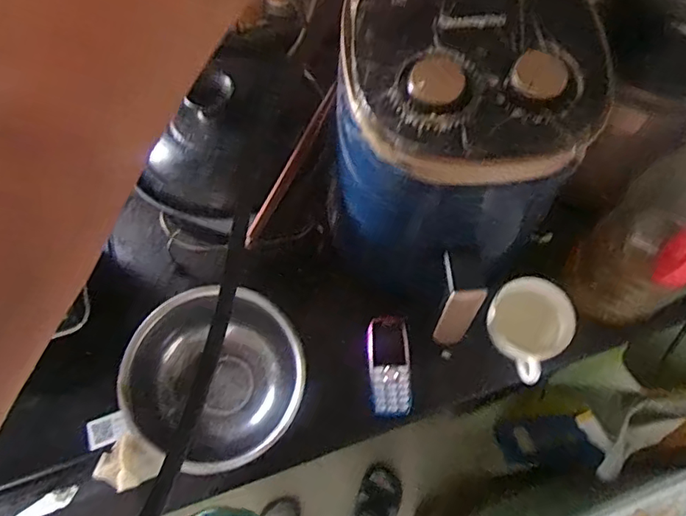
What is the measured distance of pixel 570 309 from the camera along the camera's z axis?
55.6cm

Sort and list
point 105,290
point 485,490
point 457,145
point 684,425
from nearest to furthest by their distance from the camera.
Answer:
point 457,145
point 105,290
point 684,425
point 485,490

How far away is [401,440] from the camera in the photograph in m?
1.256

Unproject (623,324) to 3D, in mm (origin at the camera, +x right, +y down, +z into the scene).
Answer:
(320, 76, 596)

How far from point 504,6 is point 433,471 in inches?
42.71

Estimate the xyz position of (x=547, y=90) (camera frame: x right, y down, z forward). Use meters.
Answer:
(0.152, -0.125, 0.389)

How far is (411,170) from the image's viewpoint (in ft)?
1.305

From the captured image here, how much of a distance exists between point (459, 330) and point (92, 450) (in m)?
0.410

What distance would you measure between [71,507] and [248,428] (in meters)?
0.197

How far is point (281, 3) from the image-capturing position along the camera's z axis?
2.084 ft

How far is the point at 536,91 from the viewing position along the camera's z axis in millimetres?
391

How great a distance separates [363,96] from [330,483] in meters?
1.058

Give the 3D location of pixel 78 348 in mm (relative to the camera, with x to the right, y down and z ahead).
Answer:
(-319, 109, 628)

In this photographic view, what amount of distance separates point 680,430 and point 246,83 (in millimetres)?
776

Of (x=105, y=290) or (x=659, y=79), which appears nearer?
(x=659, y=79)

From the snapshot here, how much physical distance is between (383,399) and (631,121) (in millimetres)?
396

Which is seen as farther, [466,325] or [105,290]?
[105,290]

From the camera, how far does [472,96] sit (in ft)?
1.297

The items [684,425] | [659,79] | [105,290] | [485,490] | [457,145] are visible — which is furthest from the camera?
[485,490]

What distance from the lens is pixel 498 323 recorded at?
0.574 metres

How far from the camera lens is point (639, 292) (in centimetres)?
57.6

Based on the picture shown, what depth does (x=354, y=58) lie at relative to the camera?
40.8cm

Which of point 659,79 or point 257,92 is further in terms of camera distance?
point 257,92
